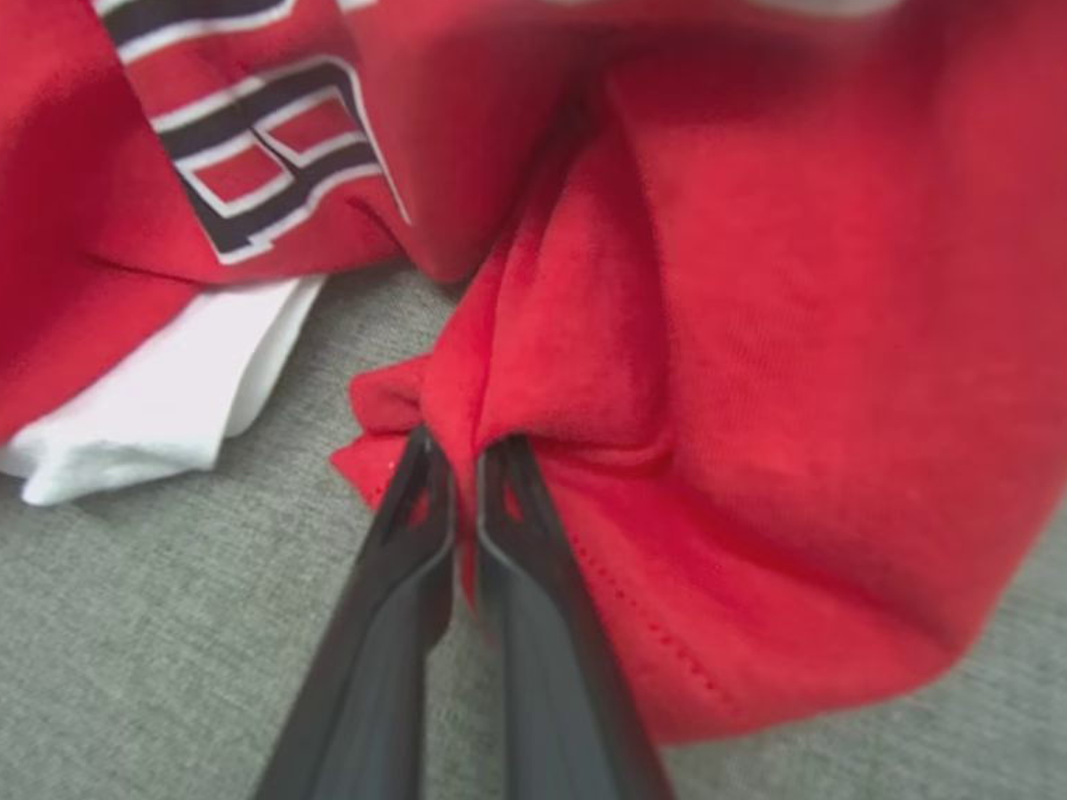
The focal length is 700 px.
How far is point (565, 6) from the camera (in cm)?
6.7
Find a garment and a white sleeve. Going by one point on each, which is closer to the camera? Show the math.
Garment: at (796, 84), depth ≈ 6.9 cm
White sleeve: at (148, 421), depth ≈ 11.5 cm
Depths: 6.9 < 11.5
Closer: garment
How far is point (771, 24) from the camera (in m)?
0.06
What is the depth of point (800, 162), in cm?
7.2
